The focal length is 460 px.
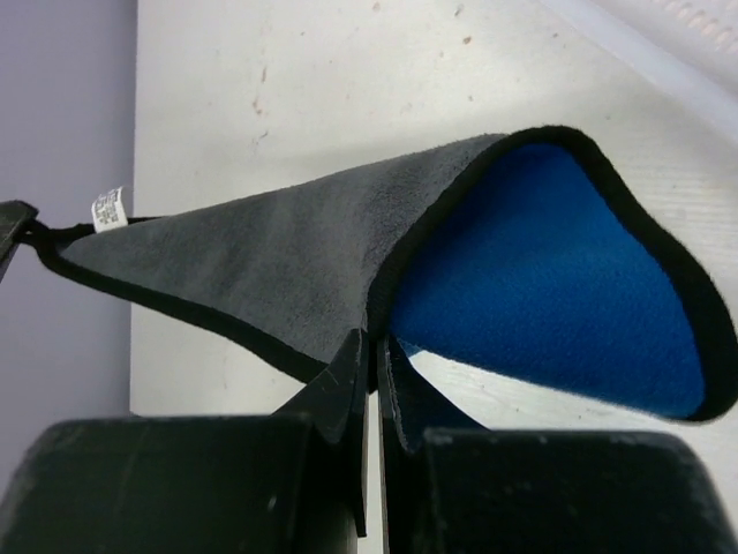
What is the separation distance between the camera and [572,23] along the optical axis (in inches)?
12.48

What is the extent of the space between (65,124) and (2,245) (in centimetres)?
49.5

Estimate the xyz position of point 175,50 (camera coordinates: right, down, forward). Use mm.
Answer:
(-278, -322, 617)

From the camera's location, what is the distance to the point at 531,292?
0.134 metres

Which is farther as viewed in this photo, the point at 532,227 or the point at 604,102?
the point at 604,102

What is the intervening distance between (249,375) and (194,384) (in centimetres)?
12.8

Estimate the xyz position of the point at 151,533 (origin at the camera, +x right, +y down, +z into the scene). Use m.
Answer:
(-0.015, 0.016, 0.029)

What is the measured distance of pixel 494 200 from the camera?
0.491ft

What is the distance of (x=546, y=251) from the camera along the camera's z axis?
13.9 centimetres

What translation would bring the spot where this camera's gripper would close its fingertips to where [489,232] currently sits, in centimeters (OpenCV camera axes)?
(3.7, -3.4, -0.5)

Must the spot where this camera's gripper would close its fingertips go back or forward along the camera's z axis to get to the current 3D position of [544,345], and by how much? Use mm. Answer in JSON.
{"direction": "back", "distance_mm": 20}

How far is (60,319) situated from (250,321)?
0.671 meters

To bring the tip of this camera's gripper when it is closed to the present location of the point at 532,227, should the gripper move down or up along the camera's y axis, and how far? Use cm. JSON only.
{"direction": "up", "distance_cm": 3.6}

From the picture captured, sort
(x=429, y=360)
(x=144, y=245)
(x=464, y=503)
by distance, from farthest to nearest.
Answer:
1. (x=429, y=360)
2. (x=144, y=245)
3. (x=464, y=503)

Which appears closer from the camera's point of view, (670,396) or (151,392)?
(670,396)

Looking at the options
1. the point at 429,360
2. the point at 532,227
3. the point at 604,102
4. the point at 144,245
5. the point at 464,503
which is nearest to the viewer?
the point at 464,503

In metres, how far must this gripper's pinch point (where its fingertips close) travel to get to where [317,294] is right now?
0.026

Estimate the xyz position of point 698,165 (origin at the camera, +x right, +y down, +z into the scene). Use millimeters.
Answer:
(199, -74, 278)

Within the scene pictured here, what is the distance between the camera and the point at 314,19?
1.516 feet

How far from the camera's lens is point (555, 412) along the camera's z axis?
0.338m

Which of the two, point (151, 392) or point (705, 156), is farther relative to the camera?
point (151, 392)

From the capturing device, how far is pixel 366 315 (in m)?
0.131

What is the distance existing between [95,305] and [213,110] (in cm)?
38.7

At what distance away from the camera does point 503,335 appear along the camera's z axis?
13.2 cm

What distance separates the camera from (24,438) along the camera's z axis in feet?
2.190

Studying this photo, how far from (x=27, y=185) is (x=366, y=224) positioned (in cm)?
70.0

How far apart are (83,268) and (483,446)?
30.1 cm
